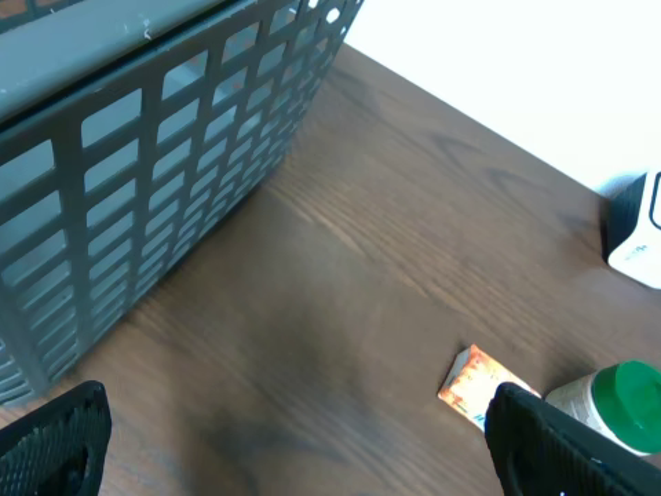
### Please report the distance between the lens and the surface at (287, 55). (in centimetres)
24.3

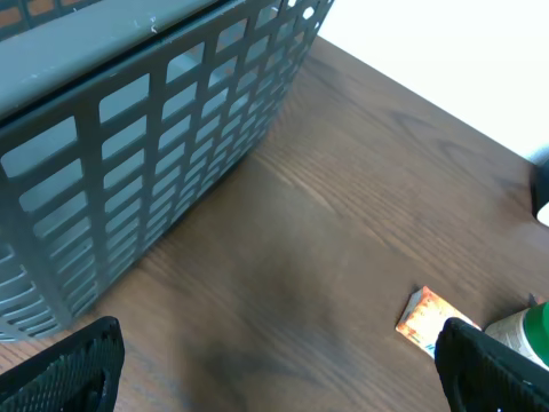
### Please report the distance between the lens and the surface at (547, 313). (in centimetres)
33.7

